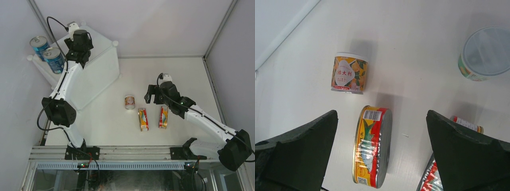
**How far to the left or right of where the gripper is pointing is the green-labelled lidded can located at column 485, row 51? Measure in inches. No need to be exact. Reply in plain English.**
The left/right displacement of the green-labelled lidded can located at column 485, row 51 relative to the tool tip is 5 inches to the right.

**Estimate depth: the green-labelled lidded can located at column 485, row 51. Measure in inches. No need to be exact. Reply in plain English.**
The depth of the green-labelled lidded can located at column 485, row 51 is 8 inches.

